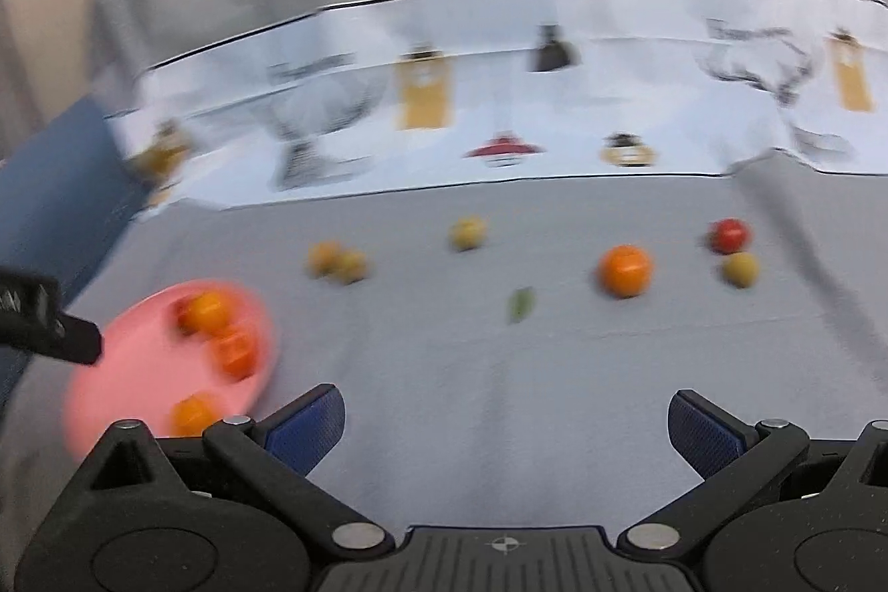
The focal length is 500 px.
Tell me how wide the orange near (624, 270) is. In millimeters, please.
Best guess: 41 mm.
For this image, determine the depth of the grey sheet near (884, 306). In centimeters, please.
32.9 cm, roughly.
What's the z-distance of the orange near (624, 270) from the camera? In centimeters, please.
36.5 cm from the camera.
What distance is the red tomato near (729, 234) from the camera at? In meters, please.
Looks like 0.396 m.
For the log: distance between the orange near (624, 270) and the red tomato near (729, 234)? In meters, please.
0.110 m
